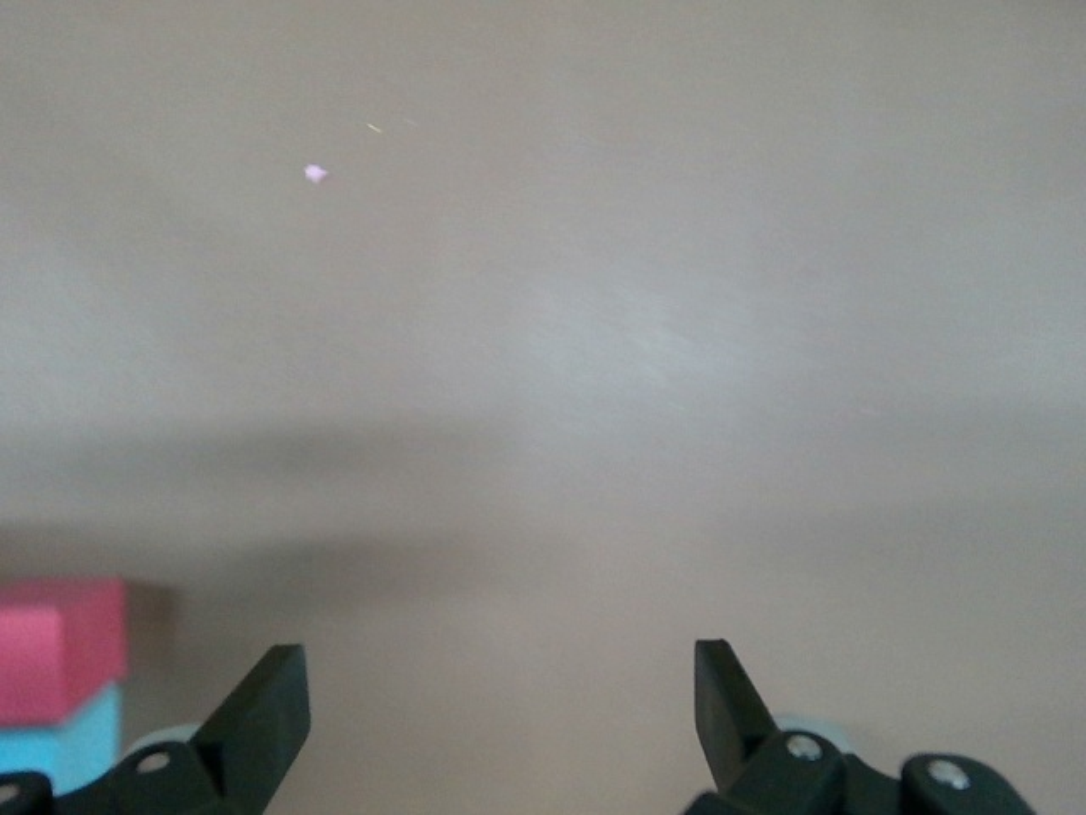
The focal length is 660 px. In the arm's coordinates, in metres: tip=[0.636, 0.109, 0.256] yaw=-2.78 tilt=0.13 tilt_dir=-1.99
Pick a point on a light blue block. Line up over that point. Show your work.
Light blue block: at (73, 751)
Spot straight below the gripper: (491, 493)
Error right in the image ≈ -0.231 m
Error up in the image ≈ -0.128 m
Image right, in the arm's axes = (cos(yaw), sin(yaw)) = (cos(-2.78), sin(-2.78)) = (-0.935, -0.354)
Image up, in the arm's axes = (-sin(yaw), cos(yaw)) = (0.354, -0.935)
Move = error right * image right + error up * image up = -0.231 * (-0.935, -0.354) + (-0.128) * (0.354, -0.935) = (0.171, 0.201) m
New position = tip + move = (0.636, 0.109) + (0.171, 0.201) = (0.807, 0.310) m
Length of the move = sqrt(0.171^2 + 0.201^2) = 0.264 m
Lined up already (within 0.02 m)? 0.264 >= 0.02, so no
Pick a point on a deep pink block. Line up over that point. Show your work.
Deep pink block: at (61, 623)
Spot straight below the gripper: (491, 493)
Error right in the image ≈ -0.228 m
Error up in the image ≈ -0.055 m
Image right, in the arm's axes = (cos(yaw), sin(yaw)) = (cos(-2.78), sin(-2.78)) = (-0.935, -0.354)
Image up, in the arm's axes = (-sin(yaw), cos(yaw)) = (0.354, -0.935)
Move = error right * image right + error up * image up = -0.228 * (-0.935, -0.354) + (-0.055) * (0.354, -0.935) = (0.194, 0.132) m
New position = tip + move = (0.636, 0.109) + (0.194, 0.132) = (0.830, 0.241) m
Length of the move = sqrt(0.194^2 + 0.132^2) = 0.235 m
Lined up already (within 0.02 m)? 0.235 >= 0.02, so no
